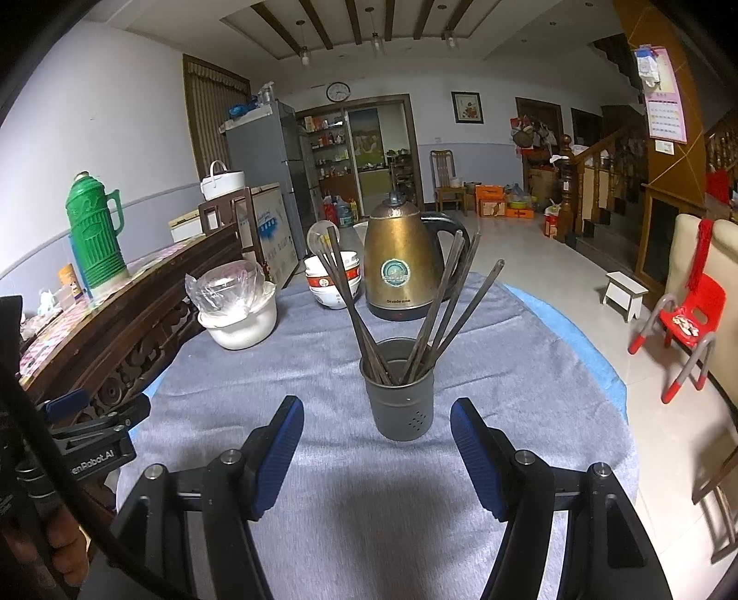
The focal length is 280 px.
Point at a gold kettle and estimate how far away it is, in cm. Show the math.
Location: (403, 257)
Edge pixels: (383, 318), (427, 212)
Apparent size = sqrt((427 - 383)^2 + (318 - 212)^2) = 115 px
Actual size: about 22.2 cm
Depth = focal length * actual size / apparent size = 280 * 22.2 / 115 = 54.1 cm
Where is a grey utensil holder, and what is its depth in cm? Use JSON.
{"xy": [401, 409], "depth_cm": 29.0}
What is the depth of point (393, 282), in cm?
51.2
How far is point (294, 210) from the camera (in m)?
2.686
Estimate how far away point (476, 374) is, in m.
0.400
